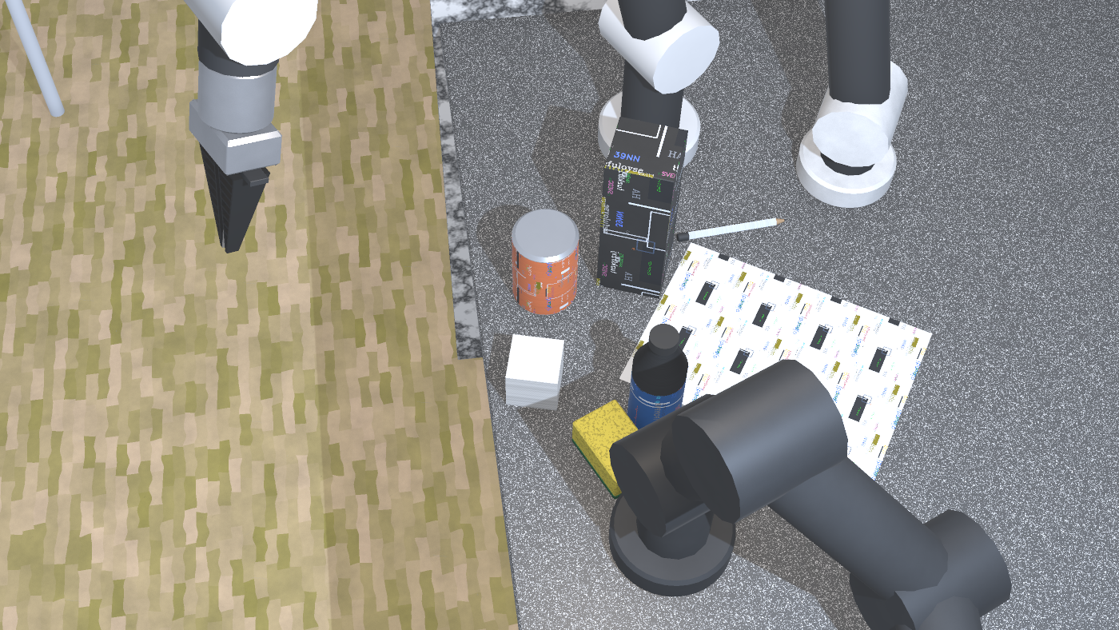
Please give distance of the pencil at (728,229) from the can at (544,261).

approx. 0.27 m

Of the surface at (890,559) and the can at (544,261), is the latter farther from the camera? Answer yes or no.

yes

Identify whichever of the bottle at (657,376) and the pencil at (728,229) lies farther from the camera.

the pencil

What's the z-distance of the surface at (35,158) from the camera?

approx. 2.87 m

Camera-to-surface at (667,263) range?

approx. 1.70 m

